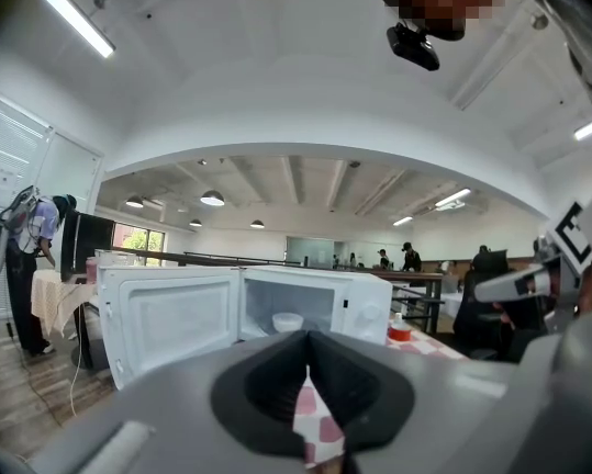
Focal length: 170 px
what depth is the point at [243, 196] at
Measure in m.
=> The point at [243, 196] is at a depth of 5.5 meters.
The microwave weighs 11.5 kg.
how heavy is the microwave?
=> The microwave weighs 11.5 kg.
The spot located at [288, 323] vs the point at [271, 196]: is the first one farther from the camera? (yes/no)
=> No
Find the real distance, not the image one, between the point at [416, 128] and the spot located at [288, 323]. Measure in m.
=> Measured point to point, the point at [416, 128] and the spot located at [288, 323] are 2.2 meters apart.
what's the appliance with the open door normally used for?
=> It's a microwave, normally used for heating food.
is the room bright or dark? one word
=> Bright
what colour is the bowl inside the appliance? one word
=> White
